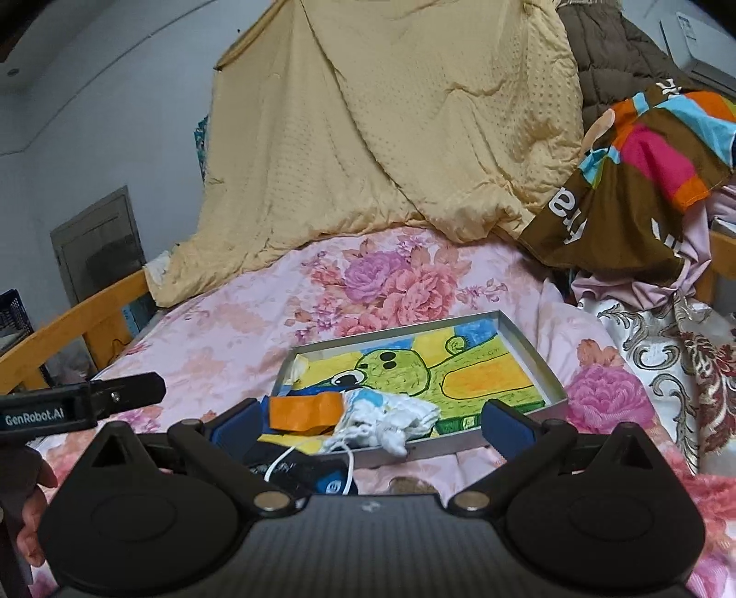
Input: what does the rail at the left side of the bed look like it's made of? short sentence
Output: It looks like it's made of wood.
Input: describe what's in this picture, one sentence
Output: A gripper's view of a bed with pink floral bedding, a shallow painted box holding some cloth items, and blankets piled up behind it.
Input: Between the tray @ (529, 350) and pixel (460, 227), what's the distance in cm?
Output: 30.6 centimeters
Input: Need depth of pixel (460, 227) from the camera. Report lengths in cm.
Output: 63.1 centimeters
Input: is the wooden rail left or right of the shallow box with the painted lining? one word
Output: Left
Input: Check whether the distance from the camera to the tray @ (529, 350) exceeds 100 centimeters.
Output: No
Input: Guess how far pixel (385, 378) is from the lens. Report lengths in cm.
Output: 48.2 centimeters
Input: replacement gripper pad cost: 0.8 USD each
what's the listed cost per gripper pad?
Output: 0.8 USD each
